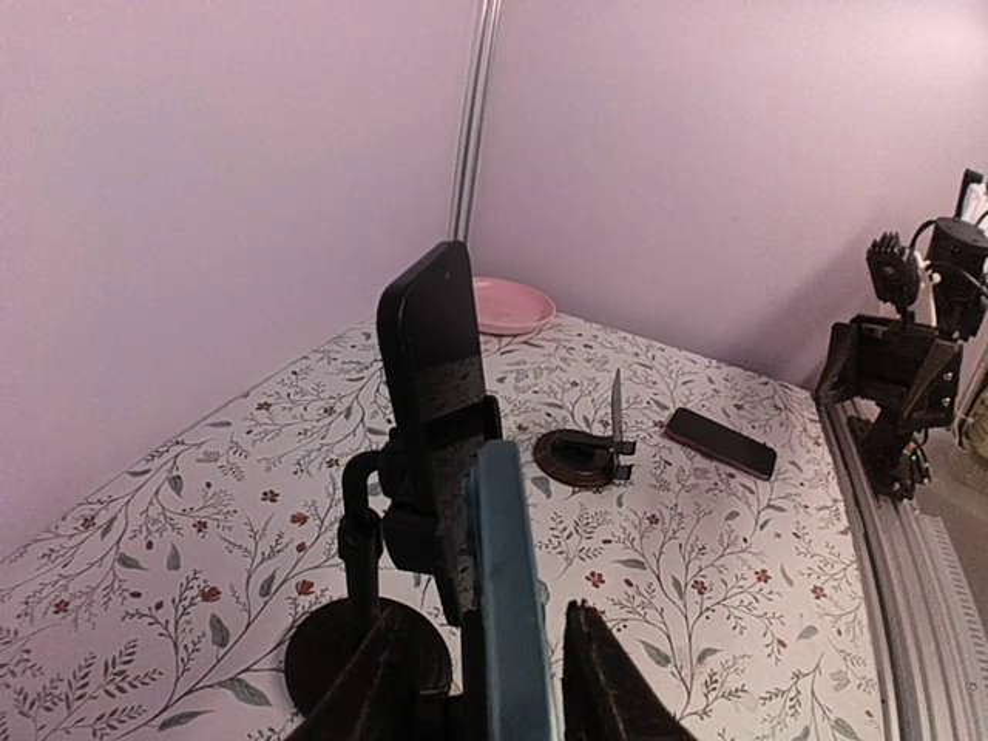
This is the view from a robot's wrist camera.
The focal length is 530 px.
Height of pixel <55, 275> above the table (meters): 0.203
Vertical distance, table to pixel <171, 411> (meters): 0.029
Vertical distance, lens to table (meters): 0.335
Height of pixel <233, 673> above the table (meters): 0.000
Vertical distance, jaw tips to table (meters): 0.246
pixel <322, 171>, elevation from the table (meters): 0.234
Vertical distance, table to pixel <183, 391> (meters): 0.043
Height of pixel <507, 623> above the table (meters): 0.274
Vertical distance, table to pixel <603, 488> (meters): 0.000
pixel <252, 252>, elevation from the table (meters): 0.159
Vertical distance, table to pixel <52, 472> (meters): 0.043
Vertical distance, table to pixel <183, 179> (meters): 0.253
